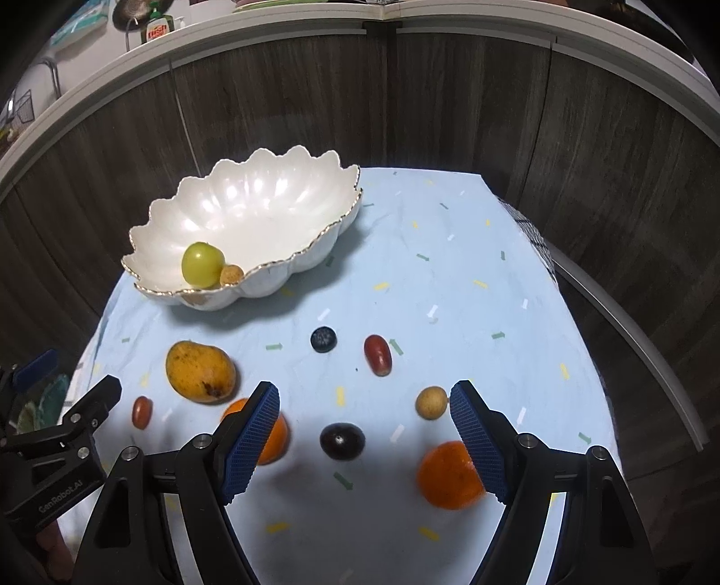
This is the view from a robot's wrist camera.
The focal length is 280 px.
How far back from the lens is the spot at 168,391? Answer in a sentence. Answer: The estimated depth of the spot at 168,391 from the camera is 19.5 centimetres.
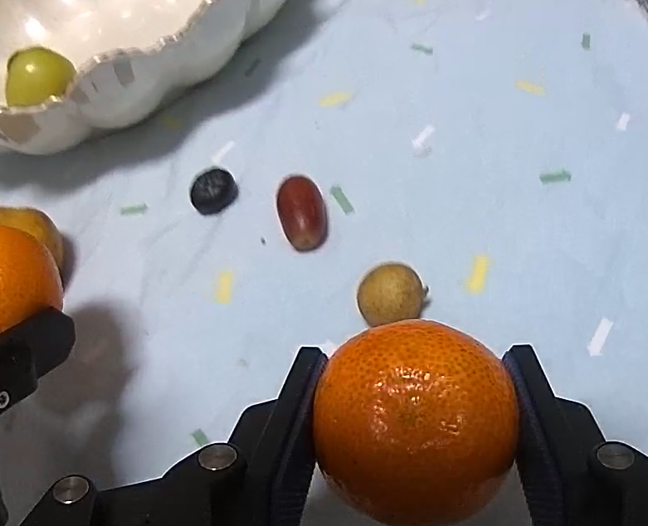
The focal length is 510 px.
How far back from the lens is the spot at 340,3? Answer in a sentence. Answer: The estimated depth of the spot at 340,3 from the camera is 30.3 centimetres.
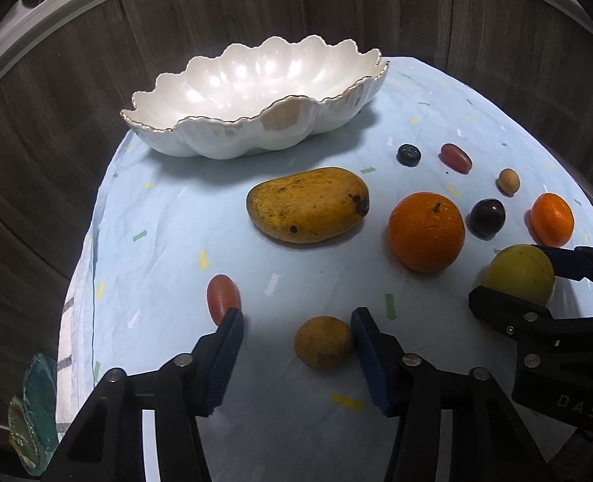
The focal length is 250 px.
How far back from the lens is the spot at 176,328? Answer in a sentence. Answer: The estimated depth of the spot at 176,328 from the camera is 12.8 centimetres.
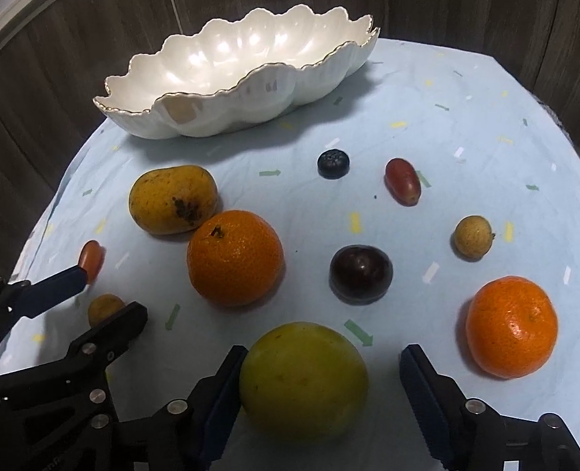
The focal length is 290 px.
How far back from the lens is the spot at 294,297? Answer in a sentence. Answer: The estimated depth of the spot at 294,297 from the camera is 13.7 centimetres.
